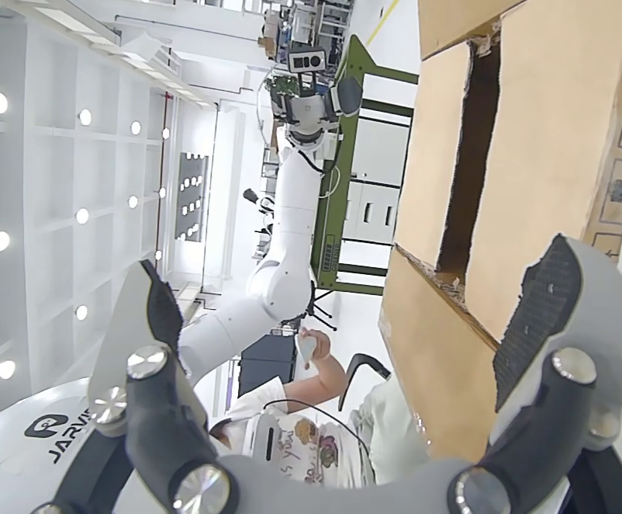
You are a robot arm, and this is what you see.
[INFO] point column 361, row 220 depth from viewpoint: 2.16 m
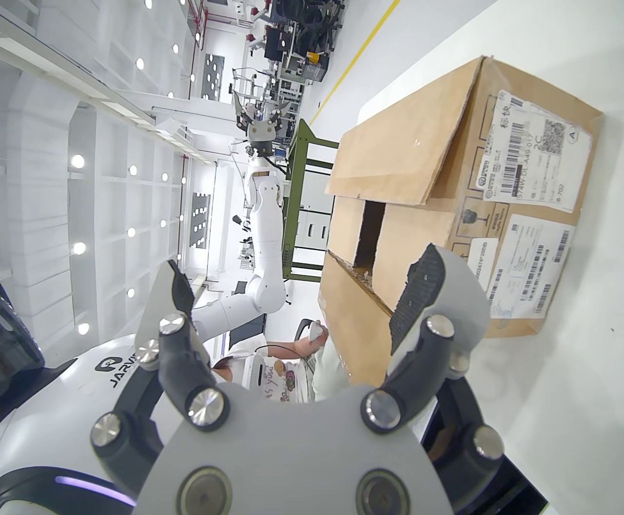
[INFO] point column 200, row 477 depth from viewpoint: 0.04 m
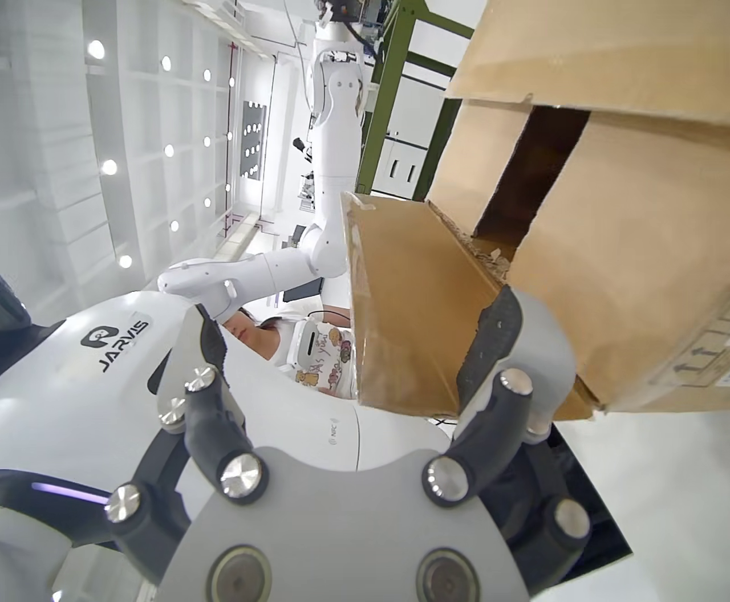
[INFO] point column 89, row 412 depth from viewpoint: 0.23 m
